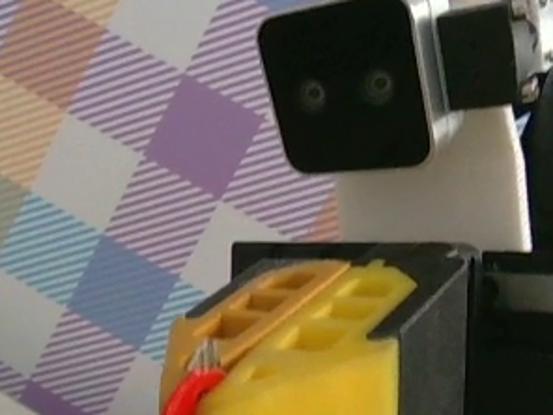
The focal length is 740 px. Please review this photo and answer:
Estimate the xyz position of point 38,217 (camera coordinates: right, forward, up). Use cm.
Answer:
(-24.3, 73.9, -1.1)

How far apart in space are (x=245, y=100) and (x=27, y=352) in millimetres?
345

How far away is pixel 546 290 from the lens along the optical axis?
6.72 inches

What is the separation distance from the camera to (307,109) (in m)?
0.186

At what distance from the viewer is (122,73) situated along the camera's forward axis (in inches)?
28.41

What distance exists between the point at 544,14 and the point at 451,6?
0.083 feet

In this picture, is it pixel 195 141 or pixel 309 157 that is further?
pixel 195 141

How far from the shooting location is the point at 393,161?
0.181 m

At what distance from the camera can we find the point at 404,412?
0.412 ft

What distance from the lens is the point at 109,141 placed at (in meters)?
0.727

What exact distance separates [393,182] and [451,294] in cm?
5.4

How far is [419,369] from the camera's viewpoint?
0.131 meters

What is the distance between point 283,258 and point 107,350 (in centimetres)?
58.6

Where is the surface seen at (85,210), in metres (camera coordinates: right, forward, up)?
(-0.193, 0.734, -0.004)

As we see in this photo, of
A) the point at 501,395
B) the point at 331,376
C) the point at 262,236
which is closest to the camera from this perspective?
the point at 331,376

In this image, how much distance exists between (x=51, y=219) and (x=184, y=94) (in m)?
0.185

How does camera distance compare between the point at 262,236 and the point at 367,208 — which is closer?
the point at 367,208

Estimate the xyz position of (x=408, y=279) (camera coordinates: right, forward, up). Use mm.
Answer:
(27, 150, -15)

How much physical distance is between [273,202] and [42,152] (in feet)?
0.783

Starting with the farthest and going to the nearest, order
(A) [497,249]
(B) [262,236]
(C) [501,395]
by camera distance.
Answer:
(B) [262,236], (A) [497,249], (C) [501,395]

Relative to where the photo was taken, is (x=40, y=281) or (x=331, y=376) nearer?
(x=331, y=376)

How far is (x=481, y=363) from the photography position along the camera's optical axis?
170 mm

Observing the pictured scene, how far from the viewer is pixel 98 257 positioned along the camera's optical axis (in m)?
0.735
